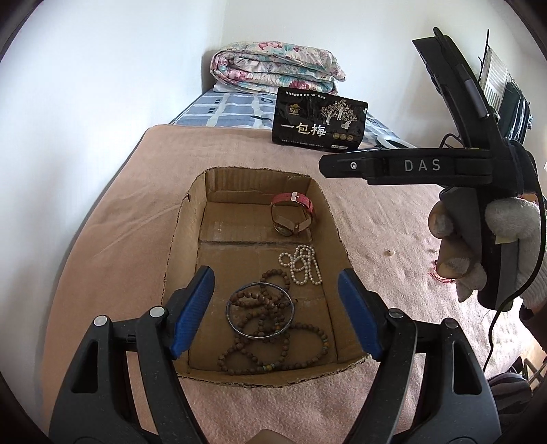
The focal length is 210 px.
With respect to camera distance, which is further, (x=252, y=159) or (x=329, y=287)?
(x=252, y=159)

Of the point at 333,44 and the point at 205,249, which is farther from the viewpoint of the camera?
the point at 333,44

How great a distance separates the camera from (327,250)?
248 millimetres

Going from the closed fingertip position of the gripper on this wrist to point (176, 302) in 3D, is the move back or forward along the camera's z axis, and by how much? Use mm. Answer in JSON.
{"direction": "back", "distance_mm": 53}

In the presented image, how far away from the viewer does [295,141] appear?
51.0 cm

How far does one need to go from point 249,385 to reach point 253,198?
258 mm

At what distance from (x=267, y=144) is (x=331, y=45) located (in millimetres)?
1350

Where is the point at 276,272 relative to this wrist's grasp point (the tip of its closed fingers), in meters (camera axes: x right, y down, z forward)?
(0.003, 0.034, 0.115)

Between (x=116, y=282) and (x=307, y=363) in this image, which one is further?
(x=116, y=282)

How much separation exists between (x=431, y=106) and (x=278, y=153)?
205.3 centimetres

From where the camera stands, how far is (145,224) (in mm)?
270

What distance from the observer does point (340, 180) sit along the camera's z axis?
0.428 m

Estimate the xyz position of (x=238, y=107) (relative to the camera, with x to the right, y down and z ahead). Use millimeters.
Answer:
(-147, -438, 771)

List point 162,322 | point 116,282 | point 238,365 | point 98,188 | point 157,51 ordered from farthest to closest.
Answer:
point 157,51, point 98,188, point 116,282, point 238,365, point 162,322

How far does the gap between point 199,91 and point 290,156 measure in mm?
790

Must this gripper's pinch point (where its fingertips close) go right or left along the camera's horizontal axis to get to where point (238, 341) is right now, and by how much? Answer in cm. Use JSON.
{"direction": "left", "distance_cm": 3.4}

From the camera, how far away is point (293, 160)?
461mm

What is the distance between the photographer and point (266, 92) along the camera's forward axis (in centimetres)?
100.7

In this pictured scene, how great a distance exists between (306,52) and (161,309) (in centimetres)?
120.8

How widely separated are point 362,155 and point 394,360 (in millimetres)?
117

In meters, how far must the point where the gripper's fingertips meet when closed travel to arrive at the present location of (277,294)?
0.109

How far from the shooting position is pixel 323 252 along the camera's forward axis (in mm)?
255

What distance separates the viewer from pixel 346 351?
0.169 metres

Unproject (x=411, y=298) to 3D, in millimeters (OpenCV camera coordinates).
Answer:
(196, 120, 239)

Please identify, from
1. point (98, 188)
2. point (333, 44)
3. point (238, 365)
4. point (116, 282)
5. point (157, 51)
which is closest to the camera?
point (238, 365)

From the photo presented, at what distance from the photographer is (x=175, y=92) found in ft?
2.006

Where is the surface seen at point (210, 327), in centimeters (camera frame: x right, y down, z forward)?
(-6.5, 11.4, 18.7)
